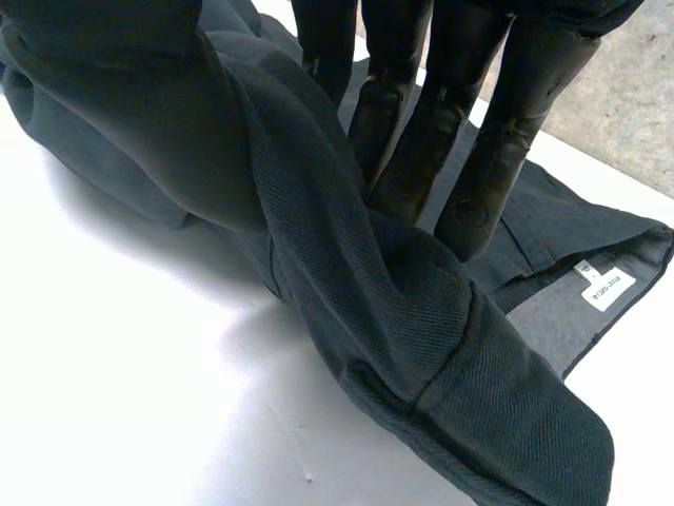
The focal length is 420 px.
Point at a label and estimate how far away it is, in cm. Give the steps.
Location: (605, 287)
Edge pixels: (589, 268), (617, 297)
Size in the image = sqrt((617 - 589)**2 + (297 - 268)**2) = 40 px
Actual size ~ 2.6 cm
Depth = focal length * actual size / size in the image = 420 * 2.6 / 40 = 27.3 cm
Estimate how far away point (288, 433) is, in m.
0.166
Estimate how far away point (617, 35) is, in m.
0.528
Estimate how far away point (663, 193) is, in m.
0.549
